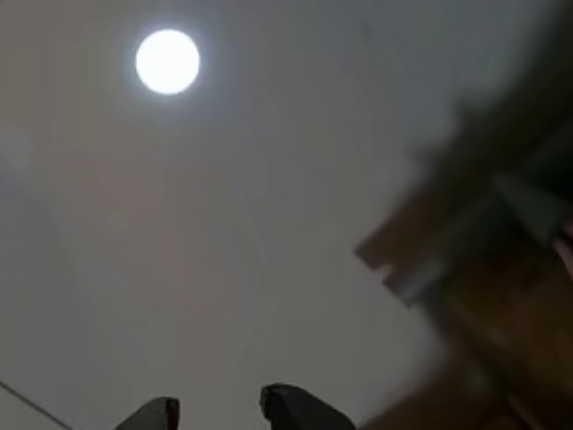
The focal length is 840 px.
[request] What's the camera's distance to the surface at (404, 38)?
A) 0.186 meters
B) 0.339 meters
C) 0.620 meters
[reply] C) 0.620 meters
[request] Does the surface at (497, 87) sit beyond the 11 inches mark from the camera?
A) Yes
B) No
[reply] A) Yes
